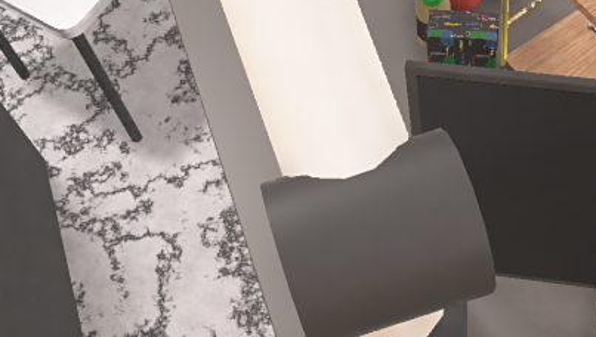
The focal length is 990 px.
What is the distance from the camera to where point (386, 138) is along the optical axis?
0.560 metres

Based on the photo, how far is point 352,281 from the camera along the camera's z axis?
1.741ft

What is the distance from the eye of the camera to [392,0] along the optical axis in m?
1.400

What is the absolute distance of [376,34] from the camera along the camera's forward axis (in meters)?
1.376

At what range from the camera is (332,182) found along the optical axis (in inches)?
21.59

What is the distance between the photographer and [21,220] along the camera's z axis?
2107mm
